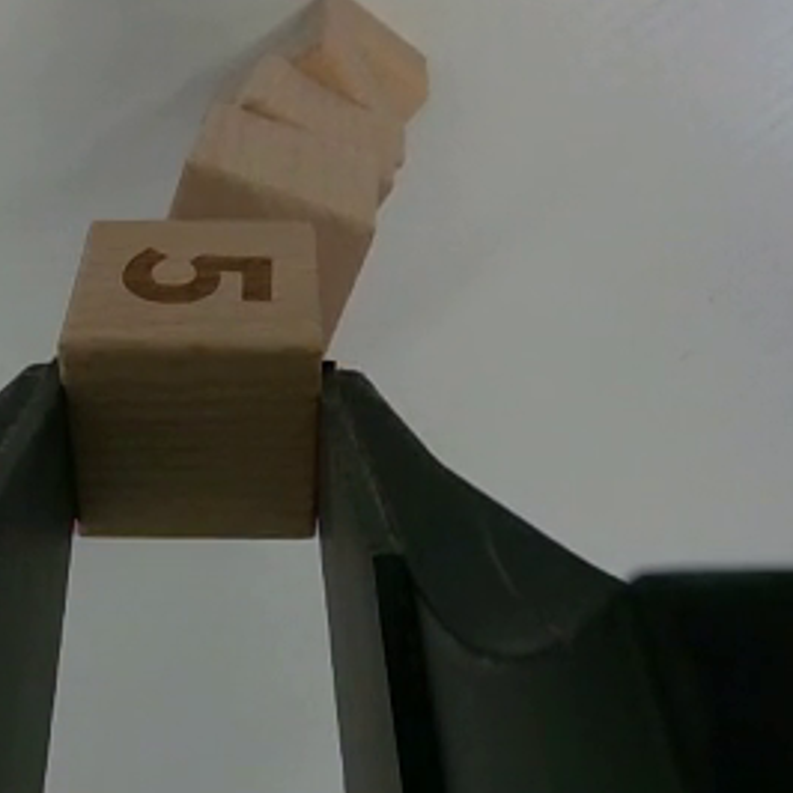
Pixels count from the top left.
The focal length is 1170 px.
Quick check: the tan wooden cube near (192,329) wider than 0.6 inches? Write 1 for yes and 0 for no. 1
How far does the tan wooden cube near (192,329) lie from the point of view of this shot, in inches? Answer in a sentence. In this image, the depth of the tan wooden cube near (192,329) is roughly 5.5 inches.
